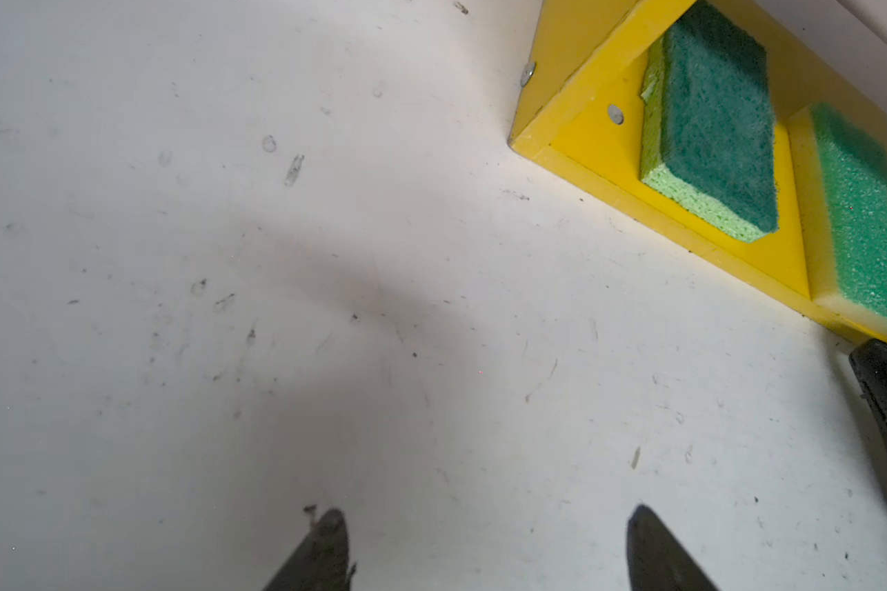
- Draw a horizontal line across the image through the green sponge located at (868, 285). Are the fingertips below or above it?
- In the image, the fingertips are below the green sponge located at (868, 285).
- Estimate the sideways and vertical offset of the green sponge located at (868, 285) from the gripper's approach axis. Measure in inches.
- To line the gripper up with the green sponge located at (868, 285) in its own frame, it should move 7.6 inches to the right and 1.1 inches down.
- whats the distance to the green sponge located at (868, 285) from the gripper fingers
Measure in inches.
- The fingertips are 9.5 inches from the green sponge located at (868, 285).
